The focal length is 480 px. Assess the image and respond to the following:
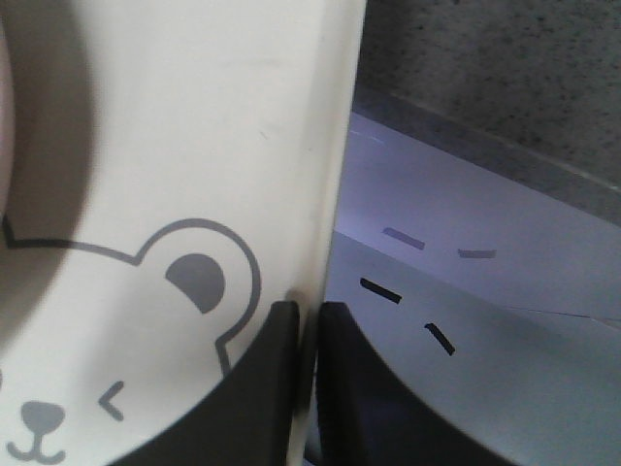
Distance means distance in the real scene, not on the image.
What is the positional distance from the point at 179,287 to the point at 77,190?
0.041 metres

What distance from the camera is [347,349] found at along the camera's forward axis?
0.301 ft

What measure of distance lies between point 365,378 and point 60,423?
0.318 feet

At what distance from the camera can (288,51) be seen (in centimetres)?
14.5

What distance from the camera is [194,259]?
5.42 inches

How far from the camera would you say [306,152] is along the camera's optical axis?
143 mm

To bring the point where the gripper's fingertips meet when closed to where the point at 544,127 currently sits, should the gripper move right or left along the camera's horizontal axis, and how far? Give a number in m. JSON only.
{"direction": "right", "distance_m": 0.108}

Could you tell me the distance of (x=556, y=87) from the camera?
217 millimetres

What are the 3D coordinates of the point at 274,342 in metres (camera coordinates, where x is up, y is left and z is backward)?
(-0.024, 0.007, -0.094)

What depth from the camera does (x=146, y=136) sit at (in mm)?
142

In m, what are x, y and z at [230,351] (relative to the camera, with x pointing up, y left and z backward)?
(-0.038, 0.022, -0.134)

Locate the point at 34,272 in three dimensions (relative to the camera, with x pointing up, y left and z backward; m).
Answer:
(-0.016, 0.078, -0.137)

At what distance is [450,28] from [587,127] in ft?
0.252

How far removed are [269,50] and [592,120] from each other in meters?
0.159

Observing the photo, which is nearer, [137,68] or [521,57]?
[137,68]

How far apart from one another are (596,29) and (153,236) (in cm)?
20.3

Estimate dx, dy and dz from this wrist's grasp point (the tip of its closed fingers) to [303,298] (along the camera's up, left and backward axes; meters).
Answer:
(0.007, 0.002, -0.013)

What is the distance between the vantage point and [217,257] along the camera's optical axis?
13.8 cm

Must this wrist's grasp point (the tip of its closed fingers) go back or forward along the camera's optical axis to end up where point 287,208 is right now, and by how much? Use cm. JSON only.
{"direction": "forward", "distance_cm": 2.1}

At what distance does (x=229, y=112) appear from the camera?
14.4cm

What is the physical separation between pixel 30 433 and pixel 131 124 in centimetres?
9.0

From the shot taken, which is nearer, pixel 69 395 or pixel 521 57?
pixel 69 395

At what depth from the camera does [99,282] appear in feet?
0.450

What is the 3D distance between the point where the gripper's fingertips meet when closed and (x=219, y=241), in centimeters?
3.9
